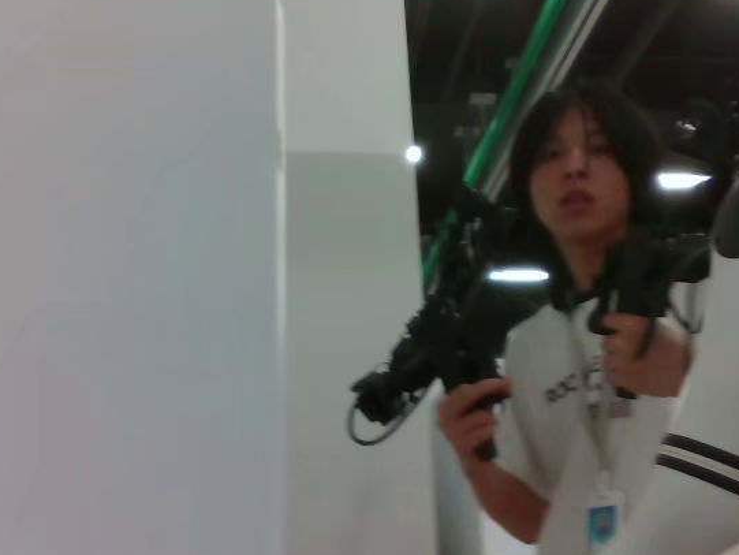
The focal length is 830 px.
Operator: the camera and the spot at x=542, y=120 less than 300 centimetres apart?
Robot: Yep.
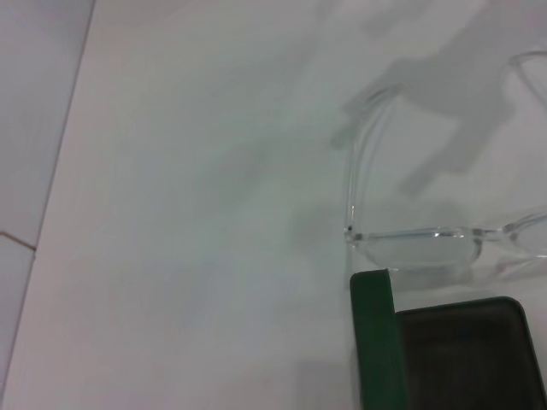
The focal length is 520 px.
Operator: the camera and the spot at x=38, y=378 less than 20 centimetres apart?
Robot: Nope.
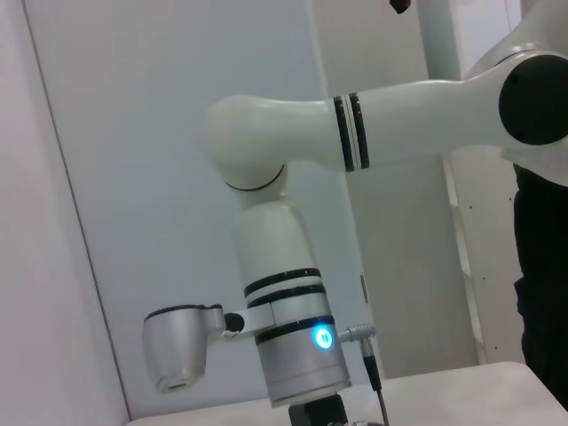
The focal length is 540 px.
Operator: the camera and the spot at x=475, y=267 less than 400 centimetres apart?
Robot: Yep.
